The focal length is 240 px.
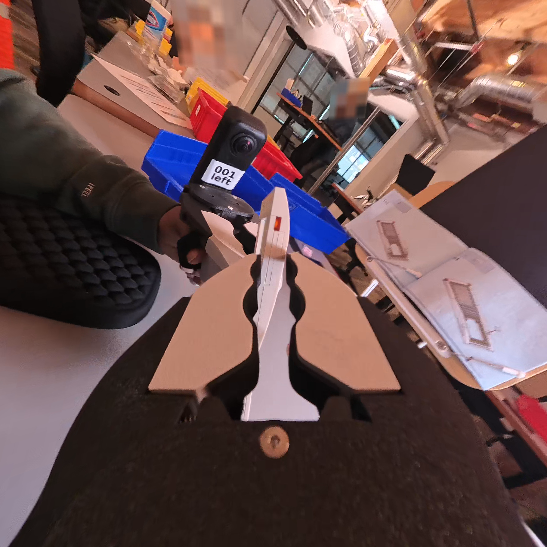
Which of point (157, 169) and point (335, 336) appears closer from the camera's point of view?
point (335, 336)

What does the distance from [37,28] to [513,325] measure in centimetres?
126.7

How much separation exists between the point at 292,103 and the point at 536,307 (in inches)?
143.61

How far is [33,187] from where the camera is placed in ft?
0.837

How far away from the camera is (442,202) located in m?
0.465

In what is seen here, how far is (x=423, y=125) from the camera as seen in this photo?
4.437 meters

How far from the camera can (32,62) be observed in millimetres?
2003

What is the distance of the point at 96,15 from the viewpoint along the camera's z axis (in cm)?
199.8

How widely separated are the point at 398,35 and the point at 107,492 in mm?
4808

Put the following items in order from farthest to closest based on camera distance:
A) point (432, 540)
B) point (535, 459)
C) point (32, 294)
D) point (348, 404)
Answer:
point (535, 459), point (32, 294), point (348, 404), point (432, 540)

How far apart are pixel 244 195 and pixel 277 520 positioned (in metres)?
0.691

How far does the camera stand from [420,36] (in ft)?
11.582

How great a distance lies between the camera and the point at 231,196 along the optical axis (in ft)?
0.917

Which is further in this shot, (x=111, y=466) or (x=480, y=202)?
(x=480, y=202)

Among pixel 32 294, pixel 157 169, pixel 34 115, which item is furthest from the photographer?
pixel 157 169

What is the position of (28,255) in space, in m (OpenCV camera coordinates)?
(-0.220, -0.016, 0.218)

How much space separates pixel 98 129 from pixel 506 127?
5.079 meters

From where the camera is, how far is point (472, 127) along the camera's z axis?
3.910m

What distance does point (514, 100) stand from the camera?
2729 mm

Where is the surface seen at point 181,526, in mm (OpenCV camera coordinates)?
(-15, 41, 40)

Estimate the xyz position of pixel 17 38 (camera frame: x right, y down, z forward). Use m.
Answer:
(-2.235, -2.056, 2.103)

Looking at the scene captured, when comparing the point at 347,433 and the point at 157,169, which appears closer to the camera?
the point at 347,433
